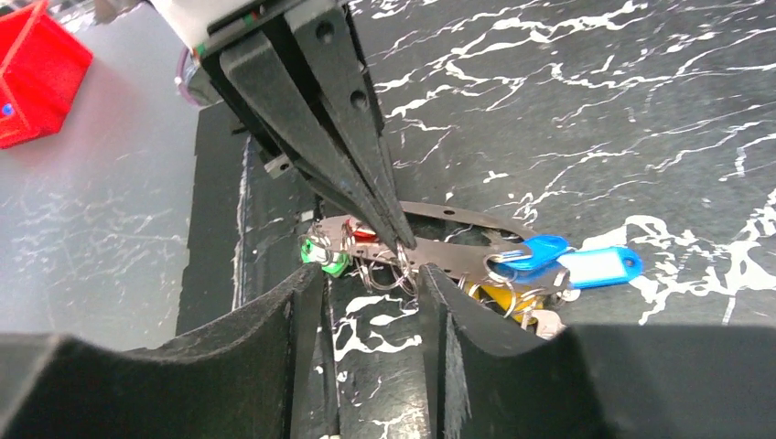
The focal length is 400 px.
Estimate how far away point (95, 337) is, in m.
0.324
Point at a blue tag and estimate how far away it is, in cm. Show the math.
Pixel: (609, 265)
Edge pixels: (598, 249), (603, 286)
Apparent size = √((603 − 598)² + (286 − 249)²) = 37 px
Physical size ≈ 2.1 cm
Depth = focal length × physical size / apparent size = 400 × 2.1 / 37 = 22.7 cm
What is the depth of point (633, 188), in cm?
24.9
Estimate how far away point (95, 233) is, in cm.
38.4
